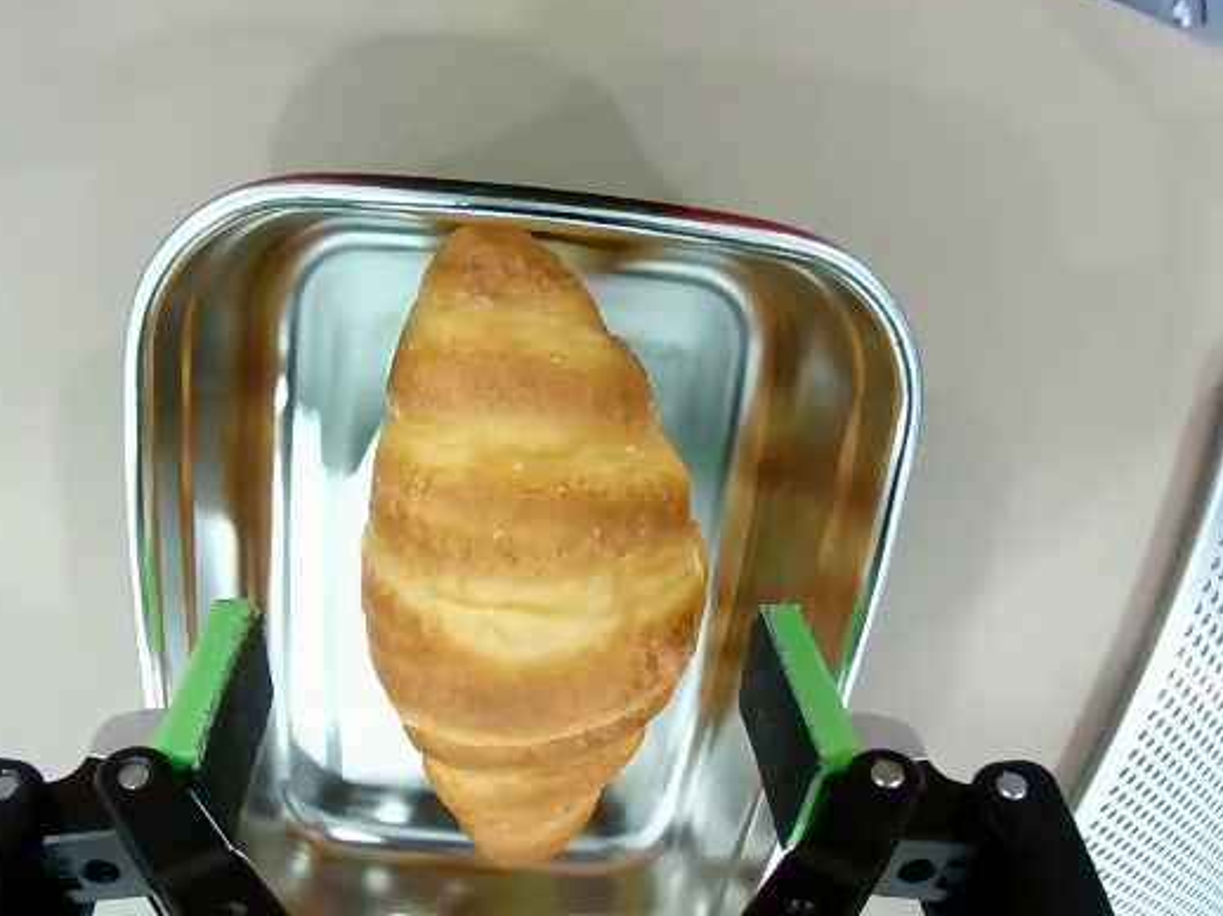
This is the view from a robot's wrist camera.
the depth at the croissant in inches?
~5 inches
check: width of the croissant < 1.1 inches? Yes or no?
No
